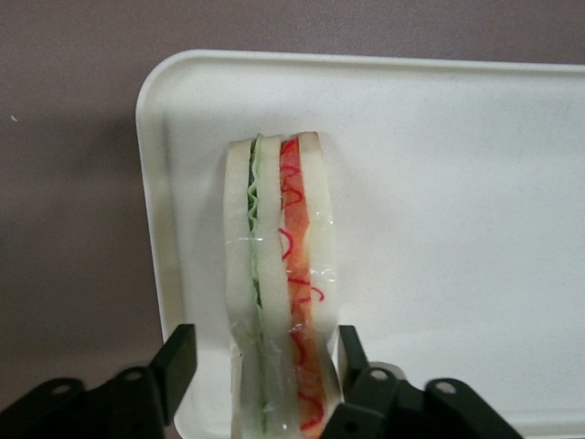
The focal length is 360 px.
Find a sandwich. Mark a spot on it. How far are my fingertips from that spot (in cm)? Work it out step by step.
Where the fingertips would meet: at (268, 337), depth ~ 16.3 cm
Sandwich: at (279, 274), depth ~ 14.0 cm
Ahead = object depth - fingertip depth = 14.0 - 16.3 = -2.3 cm
Right of the fingertips ~ 0.6 cm
Down from the fingertips ~ -3.2 cm
Distance = sqrt(ahead**2 + right**2 + down**2) = sqrt((-2.3)**2 + 0.6**2 + (-3.2)**2) = 4.0 cm
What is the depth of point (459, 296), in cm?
23.7
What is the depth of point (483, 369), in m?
0.261
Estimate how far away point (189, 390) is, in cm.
24.8
